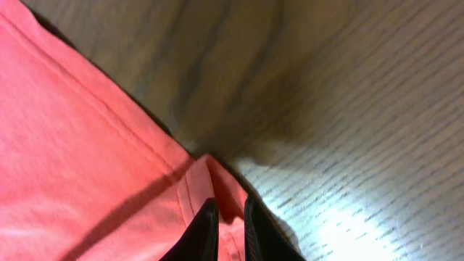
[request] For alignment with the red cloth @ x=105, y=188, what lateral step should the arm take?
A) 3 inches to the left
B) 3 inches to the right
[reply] A
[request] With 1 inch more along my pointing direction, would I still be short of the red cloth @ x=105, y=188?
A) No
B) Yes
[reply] B
